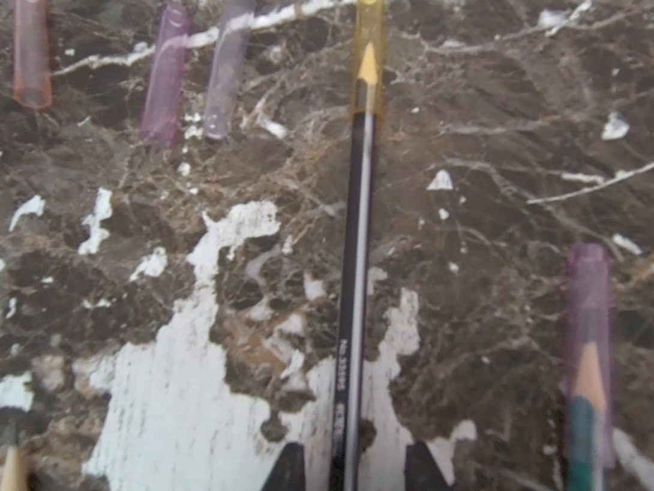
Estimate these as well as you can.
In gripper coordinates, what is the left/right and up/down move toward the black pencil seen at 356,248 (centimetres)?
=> 0.1 centimetres to the right, then 3.7 centimetres up
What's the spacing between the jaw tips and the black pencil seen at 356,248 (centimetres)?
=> Around 4.9 centimetres
